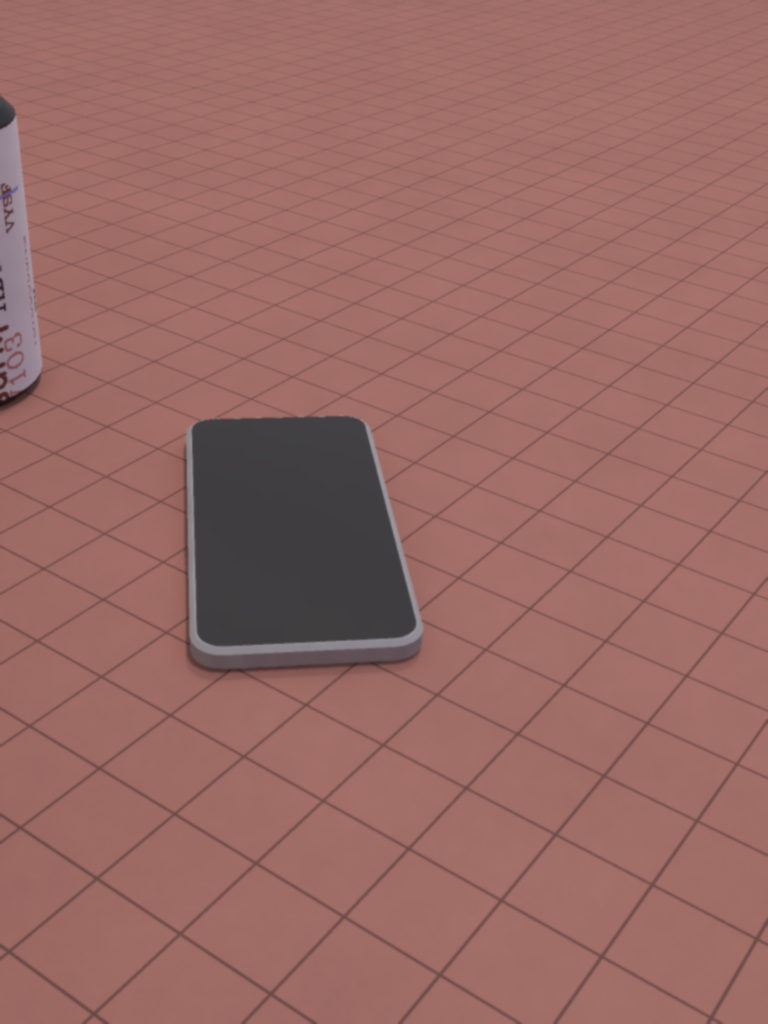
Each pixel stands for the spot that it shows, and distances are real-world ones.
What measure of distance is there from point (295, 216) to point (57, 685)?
1.315 feet

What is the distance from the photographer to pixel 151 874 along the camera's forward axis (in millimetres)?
306

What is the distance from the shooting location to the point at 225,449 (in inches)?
18.28

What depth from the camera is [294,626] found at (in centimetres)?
37.7

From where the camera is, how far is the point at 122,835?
316mm

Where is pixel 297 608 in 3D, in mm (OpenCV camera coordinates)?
(-26, 29, 385)

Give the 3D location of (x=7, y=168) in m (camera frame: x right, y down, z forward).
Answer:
(-0.135, -0.123, 0.463)

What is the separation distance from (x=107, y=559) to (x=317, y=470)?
8.2 cm

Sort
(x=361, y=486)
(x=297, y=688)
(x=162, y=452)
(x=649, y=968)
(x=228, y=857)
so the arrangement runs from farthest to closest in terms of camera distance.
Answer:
1. (x=162, y=452)
2. (x=361, y=486)
3. (x=297, y=688)
4. (x=228, y=857)
5. (x=649, y=968)

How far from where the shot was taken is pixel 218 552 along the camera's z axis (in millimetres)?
408

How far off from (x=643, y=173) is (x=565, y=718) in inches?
20.60

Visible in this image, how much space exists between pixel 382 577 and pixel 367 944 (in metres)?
0.13

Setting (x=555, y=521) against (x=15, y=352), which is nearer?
(x=555, y=521)

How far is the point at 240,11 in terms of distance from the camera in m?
1.15

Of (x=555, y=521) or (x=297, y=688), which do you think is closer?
(x=297, y=688)

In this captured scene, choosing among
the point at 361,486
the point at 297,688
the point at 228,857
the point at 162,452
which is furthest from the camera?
the point at 162,452

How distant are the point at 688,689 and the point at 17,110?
2.171 ft

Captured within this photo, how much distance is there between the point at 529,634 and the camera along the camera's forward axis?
0.39 meters

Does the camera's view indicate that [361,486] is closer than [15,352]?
Yes

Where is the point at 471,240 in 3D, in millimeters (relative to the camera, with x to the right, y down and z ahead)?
(46, -144, 683)

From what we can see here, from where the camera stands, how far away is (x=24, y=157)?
768 mm

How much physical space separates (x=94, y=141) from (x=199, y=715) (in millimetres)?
546

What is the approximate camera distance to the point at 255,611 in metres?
0.38
